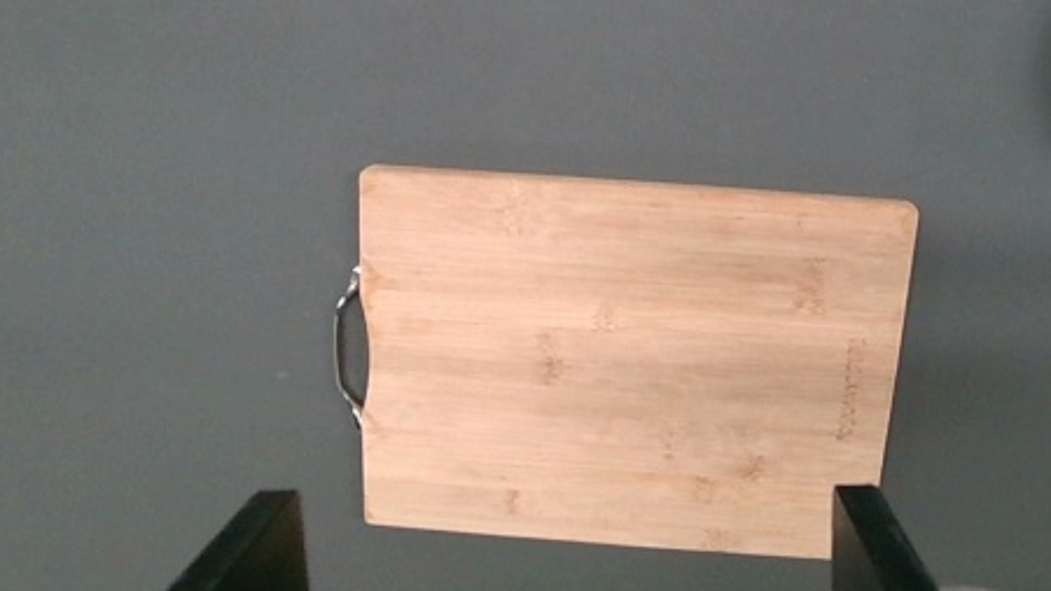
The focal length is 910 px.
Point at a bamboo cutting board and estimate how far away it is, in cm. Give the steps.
Position in the image: (617, 363)
Edge pixels: (372, 345), (894, 382)
Span in pixels = √((894 − 372)² + (382 − 345)²) = 523 px
True span ≈ 32.5 cm
Depth = focal length × true span ÷ span in pixels = 910 × 32.5 ÷ 523 = 56.5 cm
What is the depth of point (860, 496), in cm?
14.3
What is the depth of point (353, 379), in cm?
58.1
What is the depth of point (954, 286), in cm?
55.6
